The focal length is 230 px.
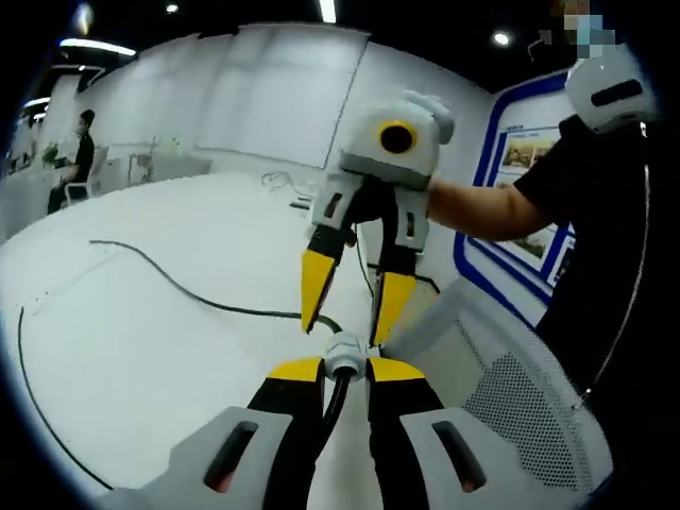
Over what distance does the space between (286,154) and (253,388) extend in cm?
235.2

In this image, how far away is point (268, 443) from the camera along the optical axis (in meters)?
0.043

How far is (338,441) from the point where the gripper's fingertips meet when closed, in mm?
143

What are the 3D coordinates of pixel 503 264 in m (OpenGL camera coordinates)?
(1.180, -0.042, -1.368)

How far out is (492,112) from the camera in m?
1.729

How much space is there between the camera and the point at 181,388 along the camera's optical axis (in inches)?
6.62

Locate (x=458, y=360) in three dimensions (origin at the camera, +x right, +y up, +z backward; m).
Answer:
(0.141, -0.127, -0.232)

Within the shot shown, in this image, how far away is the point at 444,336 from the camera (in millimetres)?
269

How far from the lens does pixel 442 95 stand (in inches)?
70.49

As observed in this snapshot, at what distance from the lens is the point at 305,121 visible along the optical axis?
6.572 ft

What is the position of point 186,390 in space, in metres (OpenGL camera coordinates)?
(-0.172, -0.145, -0.169)

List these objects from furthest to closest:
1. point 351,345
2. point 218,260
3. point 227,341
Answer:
point 218,260
point 227,341
point 351,345

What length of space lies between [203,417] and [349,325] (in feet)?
0.877

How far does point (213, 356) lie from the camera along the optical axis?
22.8 cm

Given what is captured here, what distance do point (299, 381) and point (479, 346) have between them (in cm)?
22.7

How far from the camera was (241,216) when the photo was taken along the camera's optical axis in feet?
2.417

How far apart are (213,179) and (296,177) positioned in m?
1.055

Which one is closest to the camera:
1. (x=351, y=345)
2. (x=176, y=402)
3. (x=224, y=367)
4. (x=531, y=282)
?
(x=351, y=345)

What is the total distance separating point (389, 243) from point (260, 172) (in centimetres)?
243.5

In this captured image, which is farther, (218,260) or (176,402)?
(218,260)

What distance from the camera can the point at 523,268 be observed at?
114.0 centimetres

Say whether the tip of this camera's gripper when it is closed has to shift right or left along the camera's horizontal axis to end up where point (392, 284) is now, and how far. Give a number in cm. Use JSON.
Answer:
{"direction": "right", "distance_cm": 2.8}

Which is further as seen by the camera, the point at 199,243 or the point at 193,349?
the point at 199,243

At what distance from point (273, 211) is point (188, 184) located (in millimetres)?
683

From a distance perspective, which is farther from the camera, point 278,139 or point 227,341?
point 278,139

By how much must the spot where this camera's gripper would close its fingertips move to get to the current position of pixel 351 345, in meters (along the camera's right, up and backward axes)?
(0.001, 0.009, -0.004)

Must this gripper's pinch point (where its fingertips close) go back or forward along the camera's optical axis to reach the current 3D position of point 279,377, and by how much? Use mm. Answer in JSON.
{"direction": "back", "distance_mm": 32}
